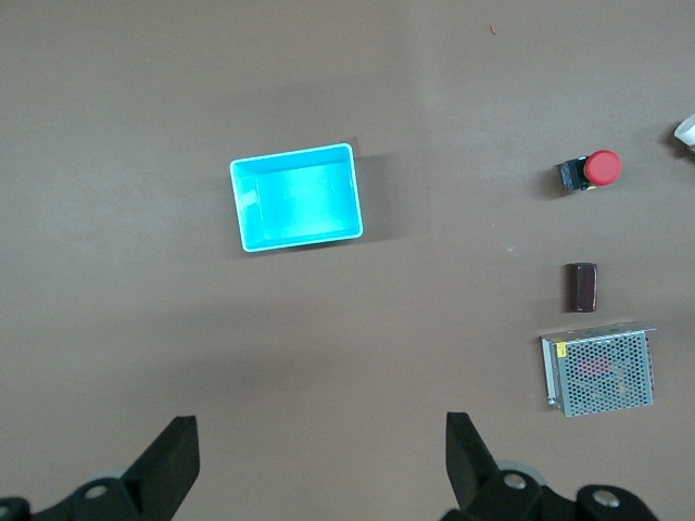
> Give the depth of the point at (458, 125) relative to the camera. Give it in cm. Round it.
54 cm
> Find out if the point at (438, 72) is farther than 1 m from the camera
No
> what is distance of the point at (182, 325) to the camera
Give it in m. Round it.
0.59 m
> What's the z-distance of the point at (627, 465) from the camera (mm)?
570 mm
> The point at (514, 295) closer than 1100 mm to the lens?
Yes
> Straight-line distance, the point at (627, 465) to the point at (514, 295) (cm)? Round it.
28 cm
